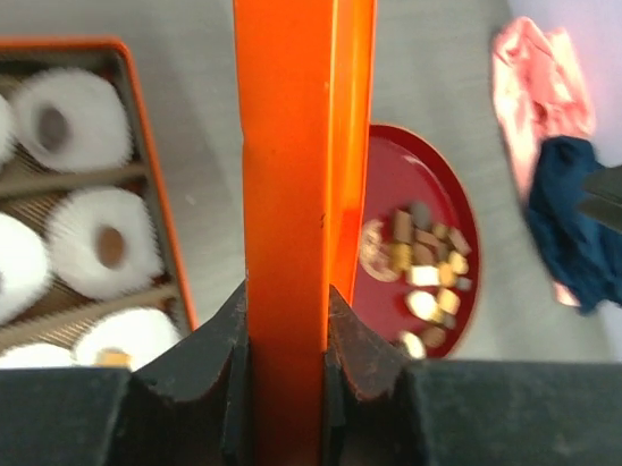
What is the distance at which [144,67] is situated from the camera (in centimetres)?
46.3

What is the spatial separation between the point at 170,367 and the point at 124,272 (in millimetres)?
362

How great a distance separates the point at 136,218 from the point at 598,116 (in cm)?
72.5

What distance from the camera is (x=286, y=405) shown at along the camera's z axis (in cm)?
9.8

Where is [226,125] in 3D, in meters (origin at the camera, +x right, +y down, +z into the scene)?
(-0.088, -0.111, 0.503)

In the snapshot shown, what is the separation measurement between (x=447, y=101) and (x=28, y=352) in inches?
23.49

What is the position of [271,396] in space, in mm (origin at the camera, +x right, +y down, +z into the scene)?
(-8, 33, 98)

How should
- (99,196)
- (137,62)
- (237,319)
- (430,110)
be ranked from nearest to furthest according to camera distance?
(237,319)
(99,196)
(137,62)
(430,110)

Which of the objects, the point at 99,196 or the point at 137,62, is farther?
the point at 137,62

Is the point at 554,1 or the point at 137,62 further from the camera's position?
the point at 554,1

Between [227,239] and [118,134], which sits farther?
[227,239]

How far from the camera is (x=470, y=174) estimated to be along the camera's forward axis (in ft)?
2.312

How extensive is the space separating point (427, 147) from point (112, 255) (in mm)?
404

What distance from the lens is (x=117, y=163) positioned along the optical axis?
0.416 m

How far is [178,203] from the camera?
0.463m

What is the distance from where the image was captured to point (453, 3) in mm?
737

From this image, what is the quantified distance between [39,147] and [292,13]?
1.227 feet

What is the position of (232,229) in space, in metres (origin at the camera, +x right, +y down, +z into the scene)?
(-0.079, -0.004, 0.490)

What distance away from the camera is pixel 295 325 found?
0.094m

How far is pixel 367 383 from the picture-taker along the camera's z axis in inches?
2.79

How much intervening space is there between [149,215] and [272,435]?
0.357 m

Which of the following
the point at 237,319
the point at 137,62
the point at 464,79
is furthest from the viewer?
the point at 464,79

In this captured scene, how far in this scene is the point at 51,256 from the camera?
384 mm
